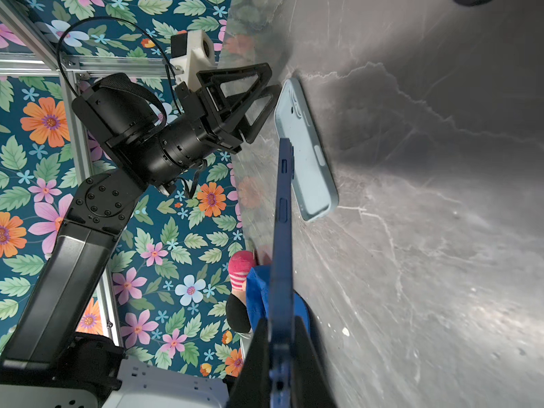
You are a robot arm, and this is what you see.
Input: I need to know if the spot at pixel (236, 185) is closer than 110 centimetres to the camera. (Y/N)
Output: Y
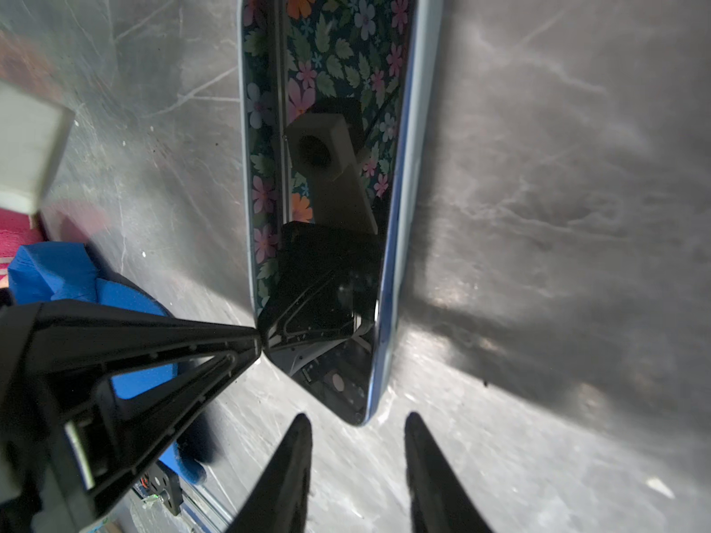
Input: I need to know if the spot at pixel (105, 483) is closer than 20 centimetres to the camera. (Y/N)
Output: Y
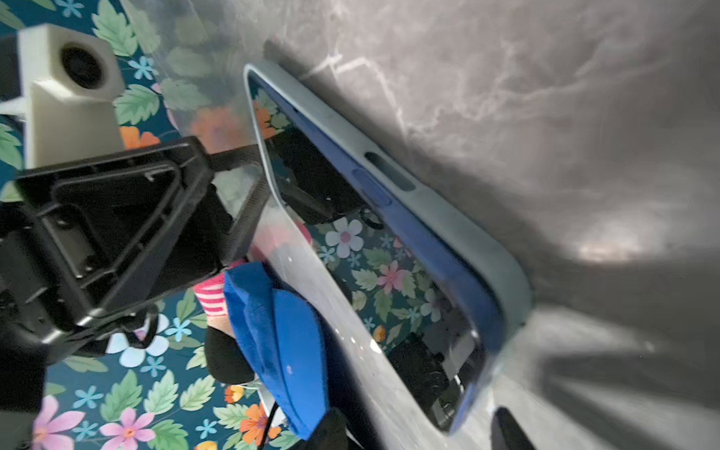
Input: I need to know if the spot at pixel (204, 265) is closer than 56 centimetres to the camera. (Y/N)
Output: Y
